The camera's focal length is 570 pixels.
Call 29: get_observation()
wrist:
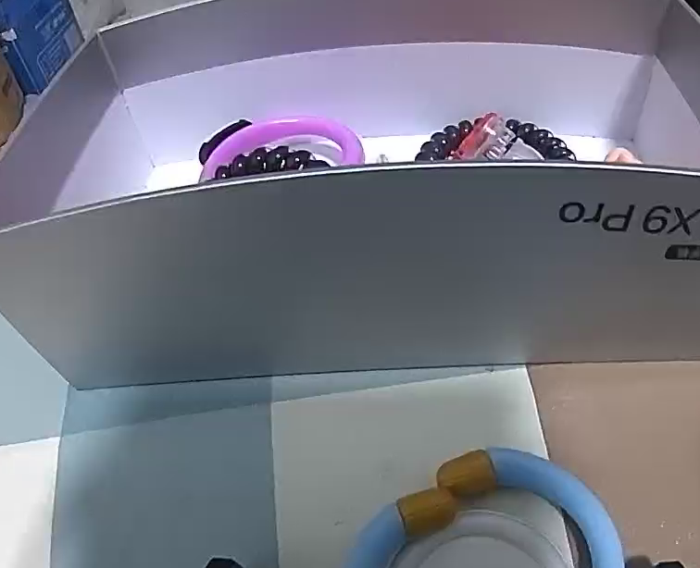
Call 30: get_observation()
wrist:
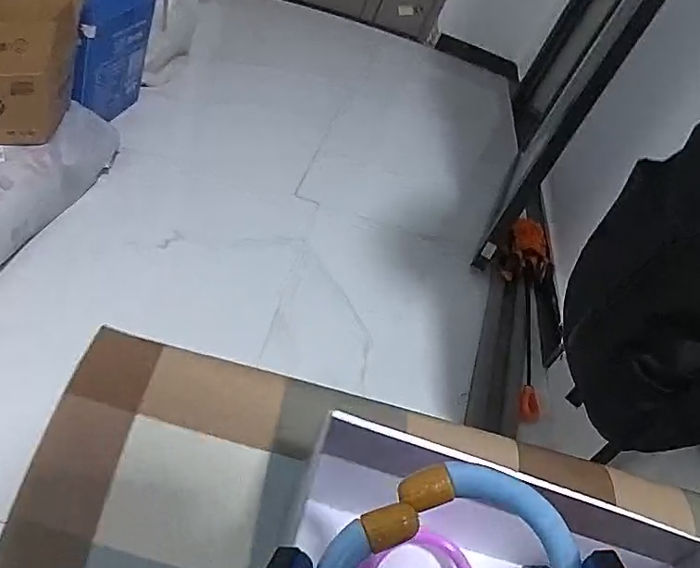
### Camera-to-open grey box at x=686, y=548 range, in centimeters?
20.0 cm.

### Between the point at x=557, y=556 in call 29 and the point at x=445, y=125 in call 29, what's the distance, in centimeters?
13.9 cm.

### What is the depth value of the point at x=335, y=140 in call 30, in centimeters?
137.8 cm.

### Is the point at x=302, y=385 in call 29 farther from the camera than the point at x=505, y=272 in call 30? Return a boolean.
False

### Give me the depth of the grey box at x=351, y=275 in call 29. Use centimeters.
11.1 cm.

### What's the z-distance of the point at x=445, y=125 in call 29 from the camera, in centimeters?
18.7 cm.

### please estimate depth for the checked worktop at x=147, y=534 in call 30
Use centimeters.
20.0 cm.

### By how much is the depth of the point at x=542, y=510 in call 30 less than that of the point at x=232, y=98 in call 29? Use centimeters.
7.5 cm.

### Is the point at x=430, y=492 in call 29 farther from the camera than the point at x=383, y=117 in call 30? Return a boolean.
False

